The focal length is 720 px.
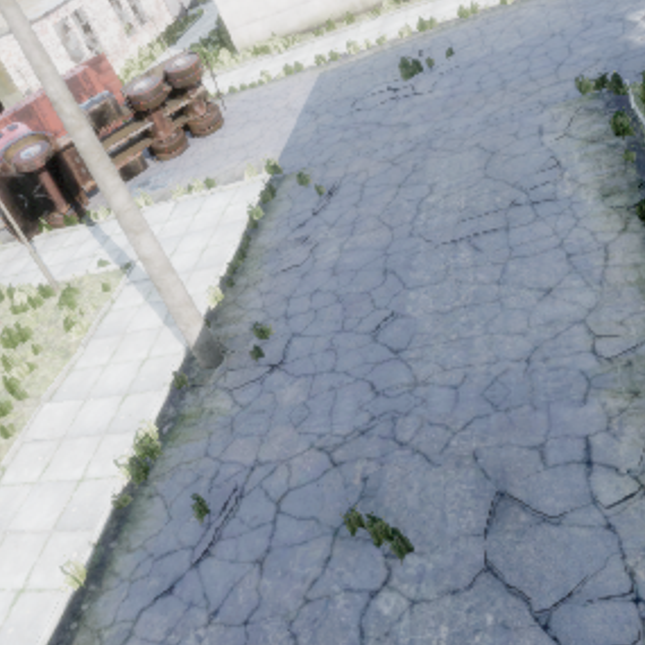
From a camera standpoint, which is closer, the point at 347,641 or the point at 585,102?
the point at 347,641

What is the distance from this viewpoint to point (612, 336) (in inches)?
430

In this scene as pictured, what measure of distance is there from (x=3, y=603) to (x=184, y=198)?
1230 centimetres

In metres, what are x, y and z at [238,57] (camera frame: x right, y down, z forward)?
(-3.75, -11.92, 30.75)

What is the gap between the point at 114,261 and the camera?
19.3 m

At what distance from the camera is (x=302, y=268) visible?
50.7 feet

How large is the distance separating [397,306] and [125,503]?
5.66 meters

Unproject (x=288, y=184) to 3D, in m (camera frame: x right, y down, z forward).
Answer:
(-0.94, -3.76, 18.98)

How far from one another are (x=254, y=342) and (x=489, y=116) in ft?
28.0

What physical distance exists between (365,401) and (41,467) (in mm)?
6221

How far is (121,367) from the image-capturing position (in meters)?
15.0

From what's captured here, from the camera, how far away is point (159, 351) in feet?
49.1

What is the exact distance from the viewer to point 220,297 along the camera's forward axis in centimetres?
1558

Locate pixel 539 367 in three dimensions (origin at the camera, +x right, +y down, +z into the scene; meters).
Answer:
(3.06, 0.54, 11.01)

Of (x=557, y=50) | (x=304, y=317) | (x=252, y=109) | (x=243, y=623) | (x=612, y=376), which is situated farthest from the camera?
(x=252, y=109)

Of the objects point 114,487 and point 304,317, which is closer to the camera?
point 114,487

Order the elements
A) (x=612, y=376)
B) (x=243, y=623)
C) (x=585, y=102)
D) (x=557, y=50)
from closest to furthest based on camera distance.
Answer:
(x=243, y=623), (x=612, y=376), (x=585, y=102), (x=557, y=50)

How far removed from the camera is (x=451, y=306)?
502 inches

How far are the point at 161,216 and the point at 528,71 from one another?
35.4ft

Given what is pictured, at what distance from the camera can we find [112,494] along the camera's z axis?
12.0 metres

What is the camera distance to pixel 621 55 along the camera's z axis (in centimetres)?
1766

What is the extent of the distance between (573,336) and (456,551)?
3.82m

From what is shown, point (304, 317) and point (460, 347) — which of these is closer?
point (460, 347)
